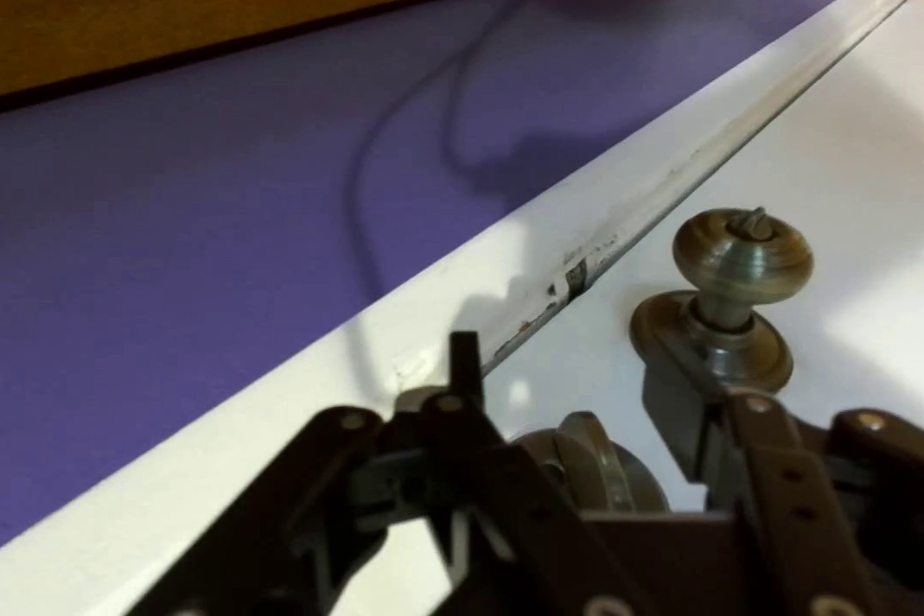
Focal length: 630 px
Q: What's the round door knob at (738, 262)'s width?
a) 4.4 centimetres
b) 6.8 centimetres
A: a
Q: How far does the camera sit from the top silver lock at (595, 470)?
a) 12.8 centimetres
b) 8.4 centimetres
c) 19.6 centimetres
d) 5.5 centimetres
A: c
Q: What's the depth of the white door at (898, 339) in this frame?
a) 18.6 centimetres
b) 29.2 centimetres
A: b
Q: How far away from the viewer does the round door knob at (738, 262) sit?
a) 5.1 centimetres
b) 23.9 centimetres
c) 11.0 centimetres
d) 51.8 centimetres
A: b
